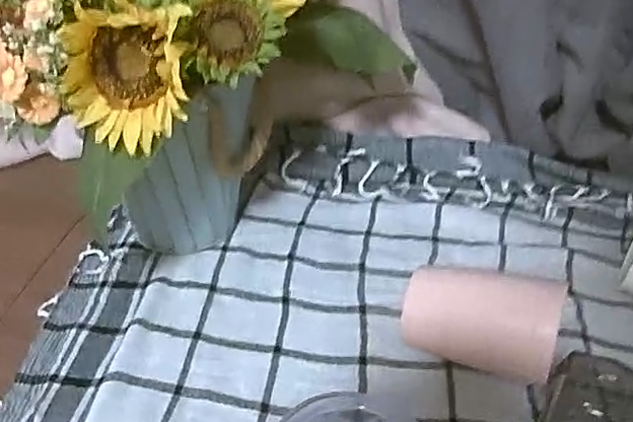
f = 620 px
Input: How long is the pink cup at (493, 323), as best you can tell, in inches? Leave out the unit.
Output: 4.1
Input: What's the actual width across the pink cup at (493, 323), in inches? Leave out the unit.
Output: 2.5
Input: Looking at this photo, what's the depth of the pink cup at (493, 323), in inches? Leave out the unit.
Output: 15.5
